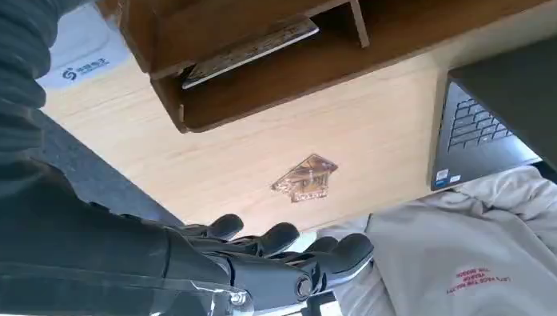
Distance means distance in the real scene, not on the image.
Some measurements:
[request] How far do you reckon the spot at x=425, y=80 is from the spot at x=519, y=78?
[reply] 8.5cm.
[request] So how far away from us is the spot at x=519, y=78 in this picture?
[reply] 31.8cm.
[request] hey which is further back, the spot at x=484, y=86 or the spot at x=425, y=80
[reply] The spot at x=425, y=80.
[request] distance from camera to the spot at x=204, y=198?
[reply] 48.2cm.
